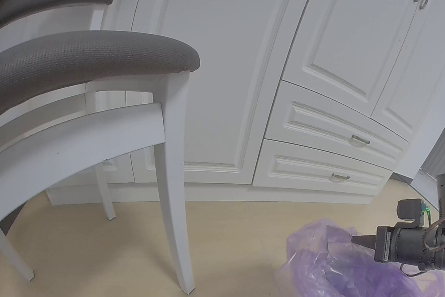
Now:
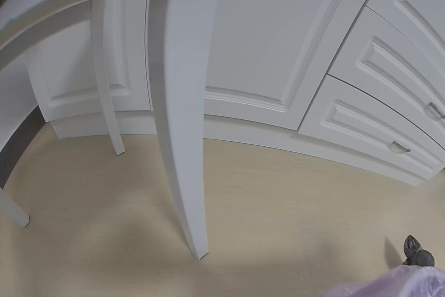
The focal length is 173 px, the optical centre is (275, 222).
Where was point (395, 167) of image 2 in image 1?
[342, 193]
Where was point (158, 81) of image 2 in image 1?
[164, 180]
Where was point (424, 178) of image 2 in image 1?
[373, 195]
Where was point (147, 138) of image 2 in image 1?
[133, 204]
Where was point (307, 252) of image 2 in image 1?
[275, 276]
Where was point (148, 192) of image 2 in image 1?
[140, 248]
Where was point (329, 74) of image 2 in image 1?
[265, 138]
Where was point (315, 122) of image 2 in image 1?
[264, 175]
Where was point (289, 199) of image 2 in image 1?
[254, 239]
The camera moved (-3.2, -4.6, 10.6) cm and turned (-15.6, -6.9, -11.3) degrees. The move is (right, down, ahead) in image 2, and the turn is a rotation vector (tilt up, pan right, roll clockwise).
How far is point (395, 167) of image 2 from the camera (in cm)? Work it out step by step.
In image 1: (342, 193)
Lens distortion: too large to triangulate
Depth by eye ≈ 64.1 cm
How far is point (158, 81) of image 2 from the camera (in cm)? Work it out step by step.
In image 1: (164, 180)
Lens distortion: too large to triangulate
Depth by eye ≈ 6.2 cm
